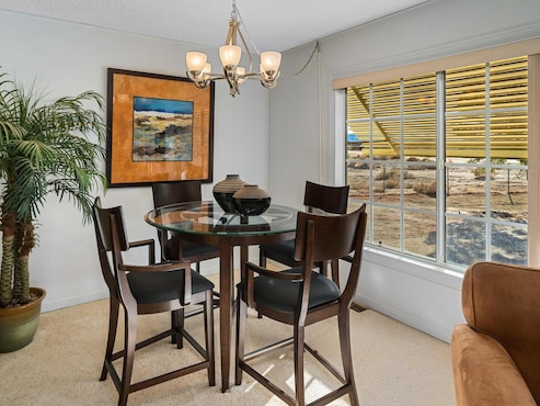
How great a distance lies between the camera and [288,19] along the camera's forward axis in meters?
3.12

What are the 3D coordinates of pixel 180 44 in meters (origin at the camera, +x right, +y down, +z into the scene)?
(-0.91, -1.59, 3.73)

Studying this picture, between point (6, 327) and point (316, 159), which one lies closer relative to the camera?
point (6, 327)

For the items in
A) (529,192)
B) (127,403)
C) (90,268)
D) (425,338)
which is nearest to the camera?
(127,403)

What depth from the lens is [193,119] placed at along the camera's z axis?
3.87 m

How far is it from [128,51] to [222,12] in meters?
1.07

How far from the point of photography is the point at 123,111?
341 centimetres

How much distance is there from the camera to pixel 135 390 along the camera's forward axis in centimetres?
192

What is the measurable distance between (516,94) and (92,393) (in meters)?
3.19

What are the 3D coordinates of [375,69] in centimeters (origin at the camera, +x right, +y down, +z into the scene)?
(90, -114, 327)

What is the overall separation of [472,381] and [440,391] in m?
1.20

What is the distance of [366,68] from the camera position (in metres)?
3.34

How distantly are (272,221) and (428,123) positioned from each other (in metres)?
1.60

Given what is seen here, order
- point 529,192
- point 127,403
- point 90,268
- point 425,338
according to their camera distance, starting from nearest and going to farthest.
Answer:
point 127,403 → point 529,192 → point 425,338 → point 90,268

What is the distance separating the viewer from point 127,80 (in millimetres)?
3417

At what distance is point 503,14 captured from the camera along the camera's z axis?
97.0 inches

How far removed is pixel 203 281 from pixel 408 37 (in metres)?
2.45

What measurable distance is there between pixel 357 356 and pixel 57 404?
6.05 feet

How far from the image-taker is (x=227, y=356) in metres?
2.10

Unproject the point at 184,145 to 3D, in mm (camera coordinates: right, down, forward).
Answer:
(-885, -593, 3825)

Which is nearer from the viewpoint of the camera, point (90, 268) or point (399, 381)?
point (399, 381)

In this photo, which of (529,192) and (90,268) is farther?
(90,268)

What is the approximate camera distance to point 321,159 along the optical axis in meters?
3.84
